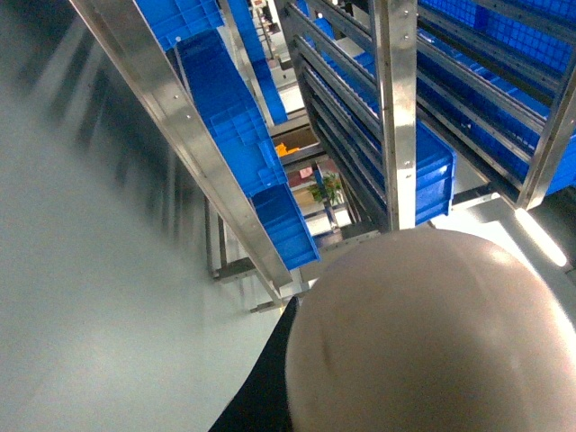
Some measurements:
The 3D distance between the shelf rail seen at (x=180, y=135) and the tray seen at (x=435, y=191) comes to 35.7 in.
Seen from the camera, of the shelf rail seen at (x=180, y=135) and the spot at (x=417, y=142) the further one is the spot at (x=417, y=142).
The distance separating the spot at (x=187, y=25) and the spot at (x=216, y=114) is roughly 9.4 in.
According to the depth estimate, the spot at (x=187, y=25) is 32.5 in from the camera.
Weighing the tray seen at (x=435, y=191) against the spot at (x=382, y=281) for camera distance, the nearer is the spot at (x=382, y=281).
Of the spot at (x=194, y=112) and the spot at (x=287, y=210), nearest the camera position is the spot at (x=194, y=112).
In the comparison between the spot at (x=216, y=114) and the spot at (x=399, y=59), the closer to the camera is the spot at (x=399, y=59).
